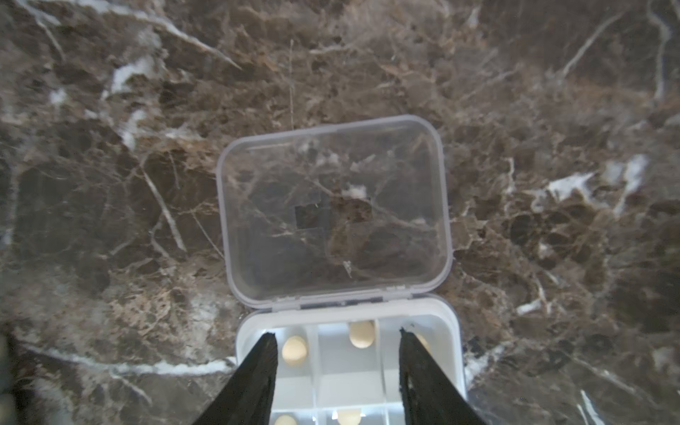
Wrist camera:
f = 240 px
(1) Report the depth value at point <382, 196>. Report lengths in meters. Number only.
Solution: 0.113
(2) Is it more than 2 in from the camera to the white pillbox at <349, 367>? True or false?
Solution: true
